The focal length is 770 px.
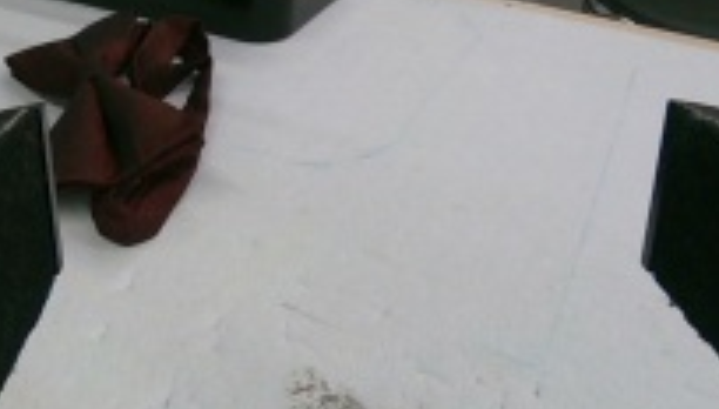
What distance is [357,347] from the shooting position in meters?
0.20

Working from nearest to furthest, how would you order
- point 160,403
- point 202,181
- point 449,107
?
point 160,403, point 202,181, point 449,107

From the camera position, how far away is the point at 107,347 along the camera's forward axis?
0.628ft

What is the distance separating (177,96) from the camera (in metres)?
0.30

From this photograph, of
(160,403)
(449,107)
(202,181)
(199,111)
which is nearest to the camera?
(160,403)

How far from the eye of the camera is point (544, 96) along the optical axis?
32.8 centimetres

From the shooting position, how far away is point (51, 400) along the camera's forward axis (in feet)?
0.58

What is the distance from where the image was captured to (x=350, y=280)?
0.727 feet

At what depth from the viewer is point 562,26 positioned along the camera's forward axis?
400 millimetres

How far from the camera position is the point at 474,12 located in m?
0.41

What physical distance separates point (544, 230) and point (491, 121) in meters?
0.07

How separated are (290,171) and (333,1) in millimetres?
166

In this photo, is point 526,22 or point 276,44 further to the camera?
point 526,22

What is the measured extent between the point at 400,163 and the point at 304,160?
34 millimetres

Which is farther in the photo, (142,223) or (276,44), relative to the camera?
(276,44)

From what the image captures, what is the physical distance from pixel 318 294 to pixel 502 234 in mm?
65

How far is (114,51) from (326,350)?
153mm

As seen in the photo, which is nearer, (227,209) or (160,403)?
(160,403)

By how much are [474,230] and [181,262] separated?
0.09 m

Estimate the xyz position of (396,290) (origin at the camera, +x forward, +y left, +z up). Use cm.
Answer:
(22.0, -1.0, -2.3)

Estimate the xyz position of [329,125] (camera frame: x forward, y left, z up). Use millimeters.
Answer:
(293, 12, 31)

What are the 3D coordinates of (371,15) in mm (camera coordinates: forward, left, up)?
(388, -6, 97)

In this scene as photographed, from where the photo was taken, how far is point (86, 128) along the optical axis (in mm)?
239
